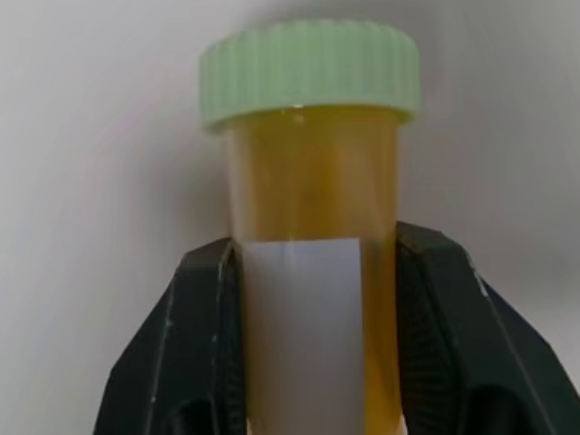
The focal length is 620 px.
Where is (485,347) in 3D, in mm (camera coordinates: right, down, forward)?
(22, 14, 69)

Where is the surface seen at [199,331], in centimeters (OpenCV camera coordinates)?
(-1.1, 1.3, 7.2)

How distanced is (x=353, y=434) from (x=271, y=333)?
1.8 centimetres

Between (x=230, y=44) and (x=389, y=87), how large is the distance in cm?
2.2

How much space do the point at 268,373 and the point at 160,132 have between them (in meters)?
0.04

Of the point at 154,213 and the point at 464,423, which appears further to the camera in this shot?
the point at 154,213

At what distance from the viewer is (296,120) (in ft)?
0.27

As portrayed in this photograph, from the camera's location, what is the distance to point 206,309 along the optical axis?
7.5cm

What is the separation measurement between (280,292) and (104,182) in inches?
1.64

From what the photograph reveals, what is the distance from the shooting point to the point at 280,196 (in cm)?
8.4

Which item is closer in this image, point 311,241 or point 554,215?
point 311,241

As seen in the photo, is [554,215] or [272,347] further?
[554,215]

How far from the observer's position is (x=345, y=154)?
83 millimetres

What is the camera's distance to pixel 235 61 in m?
0.08

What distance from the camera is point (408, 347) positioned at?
84mm

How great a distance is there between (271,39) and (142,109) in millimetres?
34

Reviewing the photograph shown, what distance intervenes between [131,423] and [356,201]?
1.60 inches

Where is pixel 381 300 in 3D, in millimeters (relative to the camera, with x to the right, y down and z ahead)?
(13, 12, 87)

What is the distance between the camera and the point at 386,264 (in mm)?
88

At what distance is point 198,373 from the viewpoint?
2.62 inches

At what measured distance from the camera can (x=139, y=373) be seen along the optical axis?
0.07 meters
